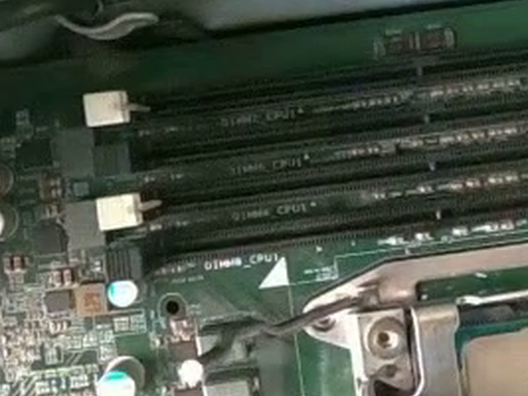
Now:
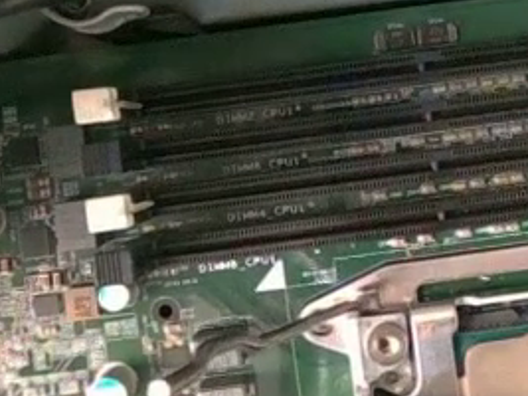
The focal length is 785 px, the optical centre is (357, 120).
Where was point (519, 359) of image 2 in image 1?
[513, 352]
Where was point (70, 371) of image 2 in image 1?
[80, 364]
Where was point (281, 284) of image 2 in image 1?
[284, 280]
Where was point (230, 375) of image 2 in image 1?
[235, 368]
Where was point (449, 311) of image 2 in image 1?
[451, 311]
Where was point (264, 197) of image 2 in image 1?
[267, 196]
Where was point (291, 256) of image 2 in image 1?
[294, 253]
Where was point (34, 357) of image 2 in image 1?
[46, 351]
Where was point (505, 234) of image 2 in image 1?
[500, 232]
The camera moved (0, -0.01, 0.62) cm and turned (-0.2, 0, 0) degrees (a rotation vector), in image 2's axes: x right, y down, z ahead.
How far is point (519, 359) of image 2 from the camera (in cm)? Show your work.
In image 1: (513, 352)
Lens distortion: small
With the camera's turn undone = (513, 352) rotated by (0.2, 0, 0) degrees = (513, 349)
Shift in y = 349 - 359 = -10 px
Pixels from centre = 349 - 120 = 229 px
Depth = (focal length * move down - pixels from centre * move ahead) / shift = (785 * (-0.01) - 229 * 0.62) / (-10) = (-7.85 - 141.98) / (-10) = -149.83 / (-10) = 15.0 cm
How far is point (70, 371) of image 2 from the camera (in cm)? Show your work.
In image 1: (80, 364)
Lens distortion: small
With the camera's turn undone = (80, 364) rotated by (0.2, 0, 0) degrees = (80, 361)
Shift in x = 80 - 70 = 10 px
Pixels from centre = 80 - 357 = -277 px
Depth = (focal length * move right - pixels from centre * move ahead) / shift = (785 * 0 - (-277) * 0.62) / 10 = (0 - (-171.74)) / 10 = 171.74 / 10 = 17.2 cm
